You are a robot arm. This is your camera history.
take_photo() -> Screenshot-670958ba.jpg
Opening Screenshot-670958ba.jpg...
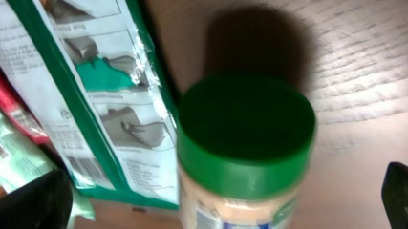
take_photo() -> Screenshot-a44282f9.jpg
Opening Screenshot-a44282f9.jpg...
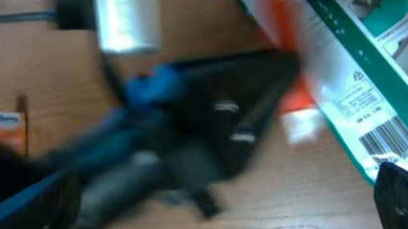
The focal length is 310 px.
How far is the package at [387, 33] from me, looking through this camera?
About 26.4cm

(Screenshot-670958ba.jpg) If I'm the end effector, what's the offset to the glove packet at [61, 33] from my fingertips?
9.4cm left, 2.1cm up and 10.2cm forward

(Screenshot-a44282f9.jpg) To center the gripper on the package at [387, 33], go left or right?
Right

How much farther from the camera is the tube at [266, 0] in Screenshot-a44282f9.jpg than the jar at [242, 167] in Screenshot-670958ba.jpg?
20.0cm

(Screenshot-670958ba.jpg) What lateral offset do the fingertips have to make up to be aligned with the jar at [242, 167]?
0.9cm right

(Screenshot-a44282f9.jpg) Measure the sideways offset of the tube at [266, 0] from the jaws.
4.6cm right

